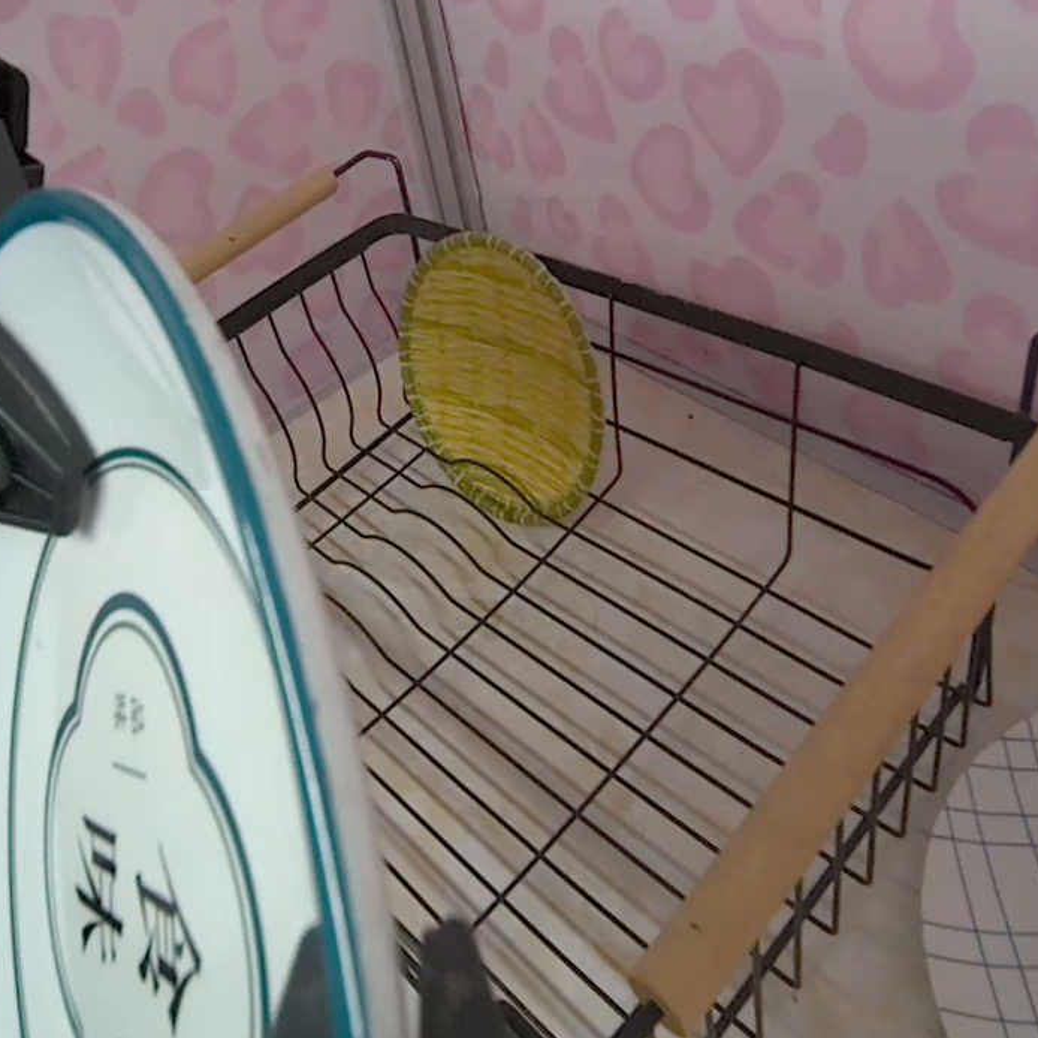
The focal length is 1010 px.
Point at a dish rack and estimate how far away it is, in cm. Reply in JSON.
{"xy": [599, 672], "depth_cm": 55.3}
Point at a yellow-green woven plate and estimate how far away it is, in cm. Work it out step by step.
Location: (498, 353)
Opposite edges: (449, 238), (553, 520)
Apparent size = √((553 - 449)² + (520 - 238)²) = 301 px
Actual size ≈ 17.5 cm
Distance from the camera = focal length · actual size / apparent size = 1010 · 17.5 / 301 = 58.7 cm
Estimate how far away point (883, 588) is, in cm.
54.6
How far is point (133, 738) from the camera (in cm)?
14.7
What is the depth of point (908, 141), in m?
0.516
